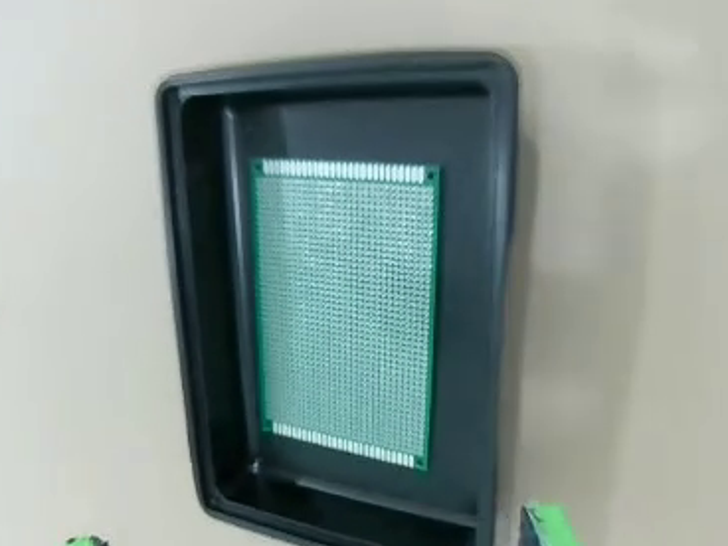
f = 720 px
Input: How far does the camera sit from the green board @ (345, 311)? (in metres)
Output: 0.281 metres
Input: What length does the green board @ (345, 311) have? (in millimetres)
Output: 120 millimetres
